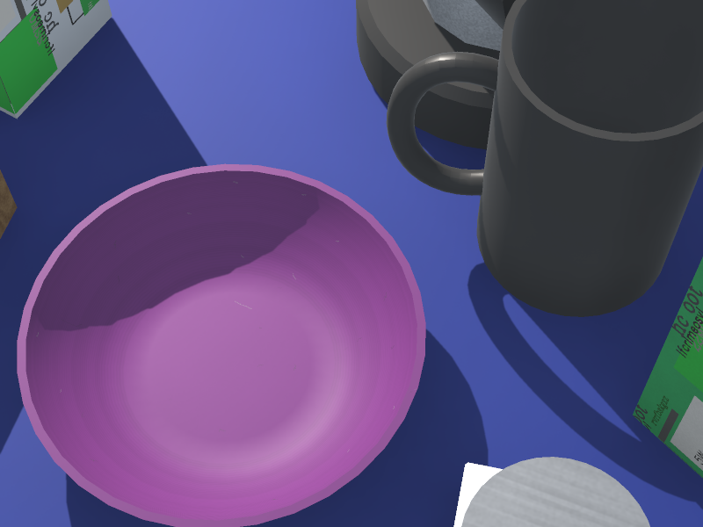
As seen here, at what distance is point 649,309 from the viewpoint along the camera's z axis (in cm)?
47.4

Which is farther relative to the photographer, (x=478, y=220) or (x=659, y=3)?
(x=478, y=220)

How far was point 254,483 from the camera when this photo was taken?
430mm

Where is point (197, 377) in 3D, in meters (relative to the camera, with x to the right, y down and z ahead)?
(-0.056, 0.042, 0.458)

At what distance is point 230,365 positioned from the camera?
46.0 cm

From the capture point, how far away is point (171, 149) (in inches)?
20.25

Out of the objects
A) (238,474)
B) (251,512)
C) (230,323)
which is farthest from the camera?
(230,323)

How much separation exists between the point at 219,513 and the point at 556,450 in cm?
12.2

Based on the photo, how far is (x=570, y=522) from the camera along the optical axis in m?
0.194

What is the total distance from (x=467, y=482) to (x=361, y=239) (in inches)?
3.96

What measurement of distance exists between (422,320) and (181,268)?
0.326 feet

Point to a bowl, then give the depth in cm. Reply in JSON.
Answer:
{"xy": [221, 346], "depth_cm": 46.4}

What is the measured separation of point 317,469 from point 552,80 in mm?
165

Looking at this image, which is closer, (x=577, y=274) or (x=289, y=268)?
(x=577, y=274)

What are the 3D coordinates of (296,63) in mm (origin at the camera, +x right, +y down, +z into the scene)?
(-24, -86, 536)

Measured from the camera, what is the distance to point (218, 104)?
52.6cm

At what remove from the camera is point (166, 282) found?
0.476 metres

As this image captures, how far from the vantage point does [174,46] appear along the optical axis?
0.542m
